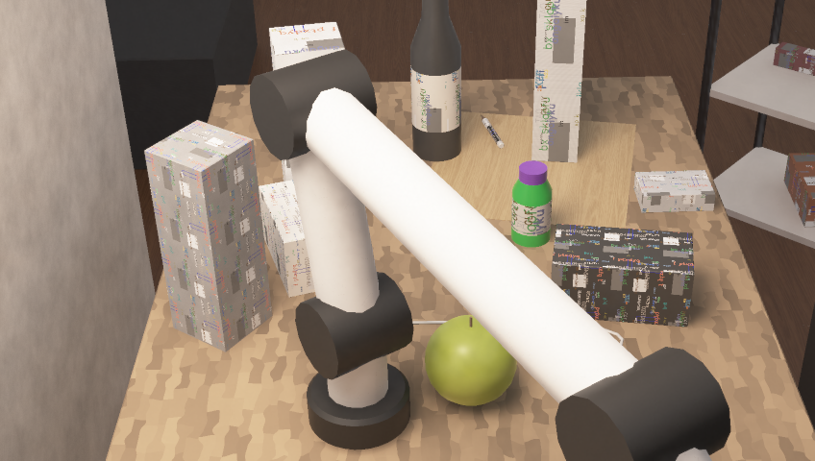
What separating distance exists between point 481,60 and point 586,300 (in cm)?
222.8

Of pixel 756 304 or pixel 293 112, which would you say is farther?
pixel 756 304

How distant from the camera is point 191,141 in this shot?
3.636 feet

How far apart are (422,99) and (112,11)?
1.742m

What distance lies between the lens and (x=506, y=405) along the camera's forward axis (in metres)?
1.101

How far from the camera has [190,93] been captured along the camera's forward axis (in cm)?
277.7

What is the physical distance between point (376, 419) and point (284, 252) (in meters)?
0.248

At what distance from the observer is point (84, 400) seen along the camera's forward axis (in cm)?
147.9

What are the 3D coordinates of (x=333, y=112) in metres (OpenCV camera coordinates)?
(-0.055, -0.088, 0.910)

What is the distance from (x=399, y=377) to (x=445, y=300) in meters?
0.172

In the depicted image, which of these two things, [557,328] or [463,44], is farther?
[463,44]

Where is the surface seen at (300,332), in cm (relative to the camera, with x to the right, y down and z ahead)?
(-9.2, 8.8, 104.1)

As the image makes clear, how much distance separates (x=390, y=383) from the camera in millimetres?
1077

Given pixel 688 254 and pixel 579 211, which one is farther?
pixel 579 211

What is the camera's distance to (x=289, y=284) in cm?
123.9

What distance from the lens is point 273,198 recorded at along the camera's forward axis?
4.205ft

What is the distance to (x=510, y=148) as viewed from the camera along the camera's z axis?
149.7 centimetres

